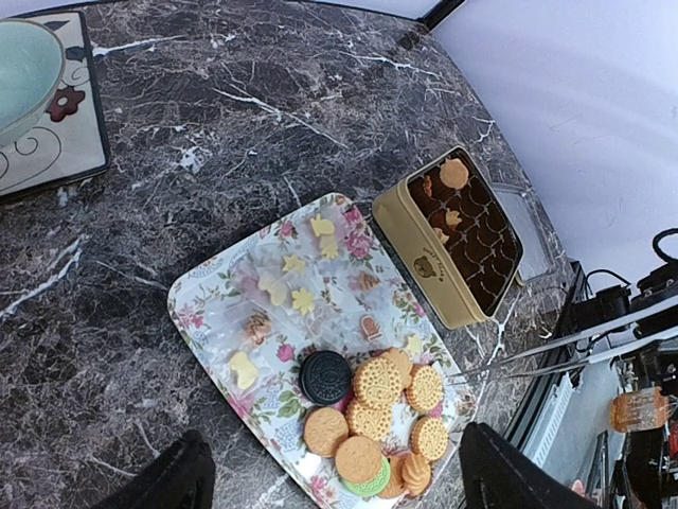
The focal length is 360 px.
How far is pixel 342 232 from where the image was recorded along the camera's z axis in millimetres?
362

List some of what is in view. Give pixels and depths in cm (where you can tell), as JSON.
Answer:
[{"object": "gold tin", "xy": [417, 240], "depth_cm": 37.5}, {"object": "cookies", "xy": [377, 387], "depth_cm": 29.4}, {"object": "pale-green bowl", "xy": [21, 65]}, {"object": "patterned mat", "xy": [65, 148], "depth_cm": 22.4}, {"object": "flowered tray", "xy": [212, 308], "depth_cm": 26.6}]

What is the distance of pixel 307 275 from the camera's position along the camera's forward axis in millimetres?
319

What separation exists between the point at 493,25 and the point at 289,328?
0.858 meters

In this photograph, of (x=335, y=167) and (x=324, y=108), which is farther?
(x=324, y=108)

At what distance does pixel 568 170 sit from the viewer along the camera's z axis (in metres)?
0.714

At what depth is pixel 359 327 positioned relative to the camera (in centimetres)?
33.4

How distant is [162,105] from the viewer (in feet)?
0.981

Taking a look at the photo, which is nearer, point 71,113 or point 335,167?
point 71,113

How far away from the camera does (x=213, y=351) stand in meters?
0.253

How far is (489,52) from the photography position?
0.740m

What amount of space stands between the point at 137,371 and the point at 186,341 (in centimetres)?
4.4

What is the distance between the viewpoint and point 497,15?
2.242ft

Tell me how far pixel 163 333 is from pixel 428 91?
583mm

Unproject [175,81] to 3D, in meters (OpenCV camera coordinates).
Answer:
(-0.156, -0.176, 0.316)

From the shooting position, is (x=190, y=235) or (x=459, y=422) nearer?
(x=190, y=235)

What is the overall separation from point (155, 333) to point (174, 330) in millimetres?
15

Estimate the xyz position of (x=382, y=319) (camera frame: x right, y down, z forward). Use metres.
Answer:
(0.052, 0.063, 0.353)
